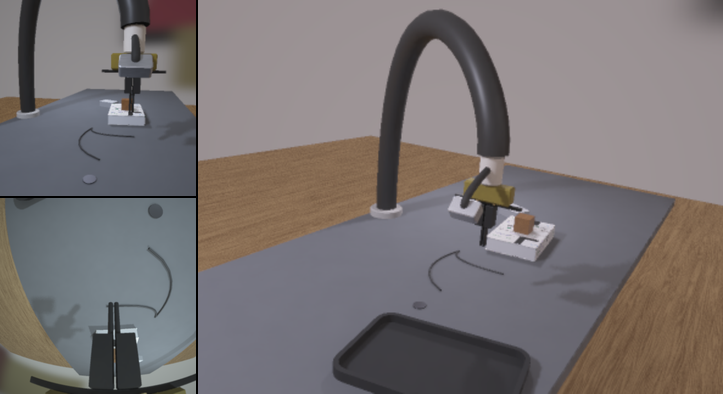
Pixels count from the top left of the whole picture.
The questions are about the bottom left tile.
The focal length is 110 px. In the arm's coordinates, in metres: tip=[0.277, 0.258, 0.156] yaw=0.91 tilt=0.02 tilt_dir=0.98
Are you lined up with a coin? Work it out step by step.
Coin: pixel (155, 211)
Going straight down, the gripper lands at: (111, 265)
Error right in the image ≈ 0.073 m
Error up in the image ≈ 0.103 m
Image right, in the arm's axes = (cos(yaw), sin(yaw)) = (cos(0.91), sin(0.91)) = (0.614, 0.790)
Image up, in the arm's axes = (-sin(yaw), cos(yaw)) = (-0.790, 0.614)
Move = error right × image right + error up × image up = 0.073 × (0.614, 0.790) + 0.103 × (-0.790, 0.614) = (-0.037, 0.121) m
Goal = tip + move = (0.277, 0.258) + (-0.037, 0.121) = (0.240, 0.379) m
Length of the move = √((-0.037)² + 0.121²) = 0.127 m
Lined up (within 0.02 m)? 0.127 ≥ 0.02, so no
